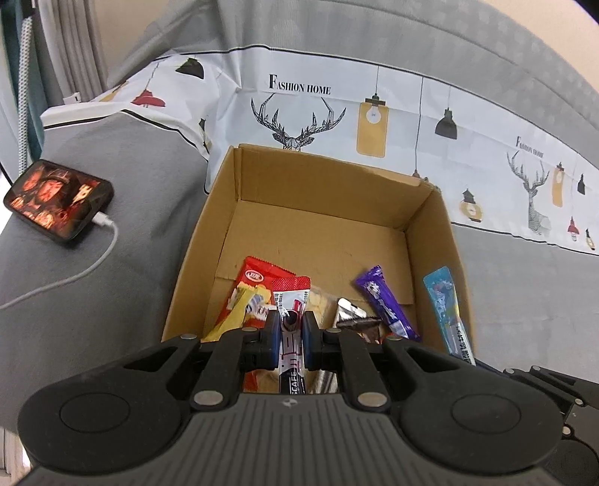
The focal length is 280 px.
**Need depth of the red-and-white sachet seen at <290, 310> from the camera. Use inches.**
5.5 in.

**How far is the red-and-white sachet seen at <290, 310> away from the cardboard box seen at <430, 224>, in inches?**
11.2 in.

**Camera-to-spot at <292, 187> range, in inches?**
14.9 in.

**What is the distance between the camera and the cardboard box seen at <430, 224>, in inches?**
13.5 in.

